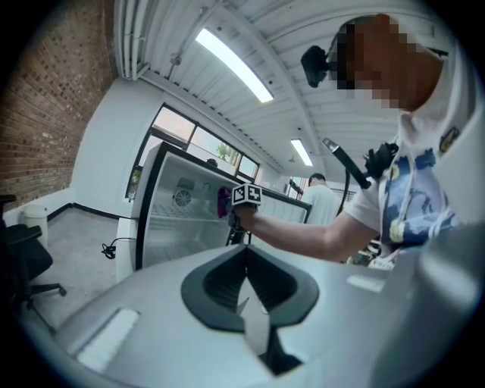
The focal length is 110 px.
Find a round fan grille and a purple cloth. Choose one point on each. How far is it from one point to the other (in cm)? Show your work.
Round fan grille: pixel (183, 197), depth ≈ 50.9 cm
Purple cloth: pixel (224, 193), depth ≈ 47.4 cm
Difference in the image plane ≈ 21.1 cm
Depth difference = 50.9 − 47.4 = 3.5 cm
Distance = √(difference in the image plane² + depth difference²) = √(21.1² + 3.5²) = 21.4 cm
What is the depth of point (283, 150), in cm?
311.7
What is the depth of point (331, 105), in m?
1.206
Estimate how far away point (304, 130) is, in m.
2.024
